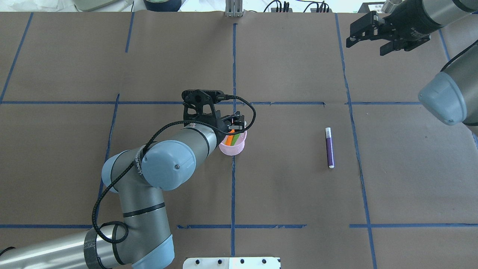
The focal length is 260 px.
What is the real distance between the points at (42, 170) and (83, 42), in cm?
49.0
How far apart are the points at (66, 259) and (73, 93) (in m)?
0.646
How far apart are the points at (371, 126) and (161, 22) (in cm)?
86.3
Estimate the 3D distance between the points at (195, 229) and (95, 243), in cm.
34.0
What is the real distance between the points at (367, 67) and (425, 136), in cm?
30.3
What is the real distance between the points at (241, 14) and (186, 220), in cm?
78.1
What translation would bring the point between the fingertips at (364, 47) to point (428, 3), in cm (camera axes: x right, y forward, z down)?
1.1, -18.6, -0.7
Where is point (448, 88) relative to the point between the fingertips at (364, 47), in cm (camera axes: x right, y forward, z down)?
2.3, -21.0, 13.0
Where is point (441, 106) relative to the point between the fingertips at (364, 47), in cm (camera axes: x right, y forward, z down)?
1.7, -20.6, 15.6
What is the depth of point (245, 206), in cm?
77.9
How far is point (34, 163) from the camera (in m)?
0.820
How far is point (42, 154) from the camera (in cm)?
82.5
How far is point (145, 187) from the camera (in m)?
0.467
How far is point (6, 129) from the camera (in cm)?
85.6
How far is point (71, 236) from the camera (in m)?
0.466
